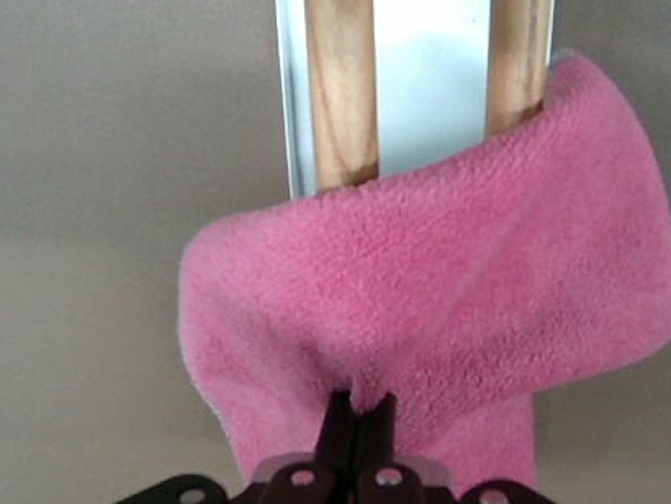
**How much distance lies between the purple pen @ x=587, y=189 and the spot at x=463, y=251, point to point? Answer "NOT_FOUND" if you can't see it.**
NOT_FOUND

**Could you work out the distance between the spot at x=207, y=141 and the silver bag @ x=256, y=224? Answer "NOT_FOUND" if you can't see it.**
NOT_FOUND

